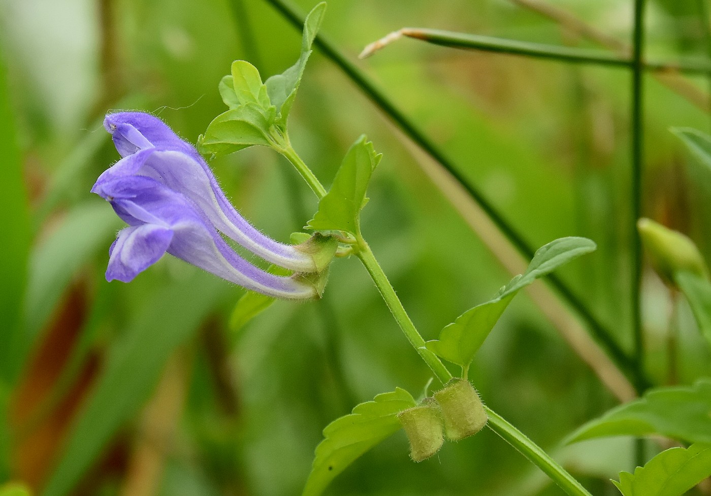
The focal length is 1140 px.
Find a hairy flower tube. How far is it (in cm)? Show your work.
Position in the image: (199, 187)
Edge pixels: (105, 121), (321, 270)
Apparent size = sqrt((321 - 105)^2 + (270 - 121)^2) = 262 px
Actual size: about 2.2 cm
Depth = focal length * actual size / apparent size = 1140 * 2.2 / 262 = 9.6 cm
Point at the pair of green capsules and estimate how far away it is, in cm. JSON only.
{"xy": [443, 419], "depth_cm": 9.1}
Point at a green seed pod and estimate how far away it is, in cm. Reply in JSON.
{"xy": [423, 429], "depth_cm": 9.1}
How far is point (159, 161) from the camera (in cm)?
9.5
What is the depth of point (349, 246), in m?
0.10
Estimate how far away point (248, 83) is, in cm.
9.5
